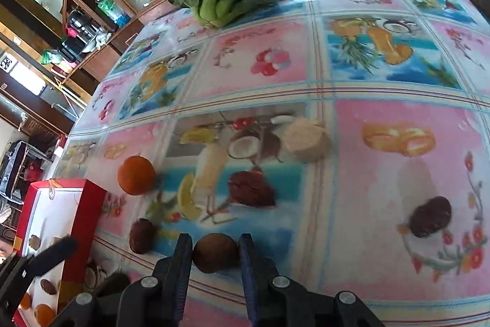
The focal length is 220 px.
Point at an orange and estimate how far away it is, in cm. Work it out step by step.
Pixel: (136, 174)
Edges: (136, 155), (136, 195)
Span in pixels = 195 − 155 = 40 px
Physical span ≈ 3.3 cm
Distance = focal length × physical span / span in pixels = 220 × 3.3 / 40 = 18.1 cm
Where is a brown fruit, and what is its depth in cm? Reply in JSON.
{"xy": [216, 252], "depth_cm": 11.2}
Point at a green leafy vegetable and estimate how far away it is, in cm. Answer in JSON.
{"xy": [216, 0], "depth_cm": 23.0}
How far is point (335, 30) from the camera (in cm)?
15.8
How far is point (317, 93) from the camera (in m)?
0.14
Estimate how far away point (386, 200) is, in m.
0.09
